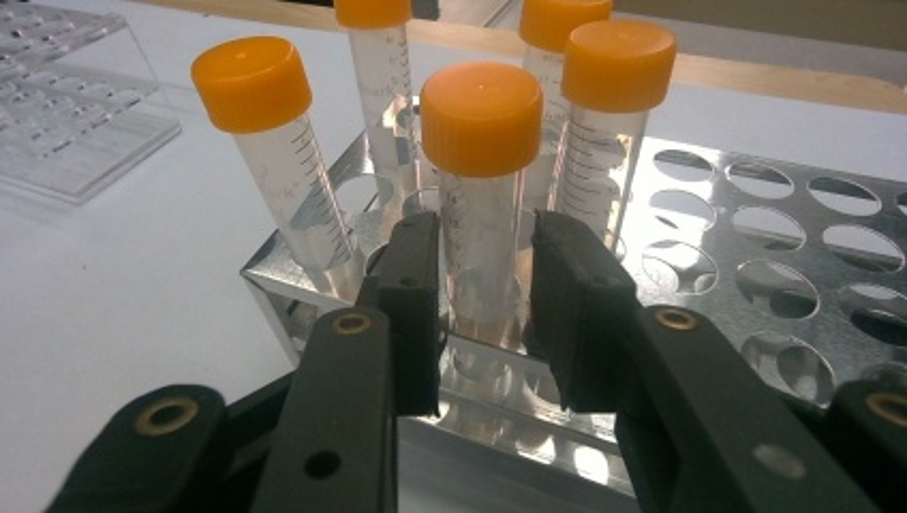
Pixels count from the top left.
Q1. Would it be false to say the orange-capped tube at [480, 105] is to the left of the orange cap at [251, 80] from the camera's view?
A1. yes

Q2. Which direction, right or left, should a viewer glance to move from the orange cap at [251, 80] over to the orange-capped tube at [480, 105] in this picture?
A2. right

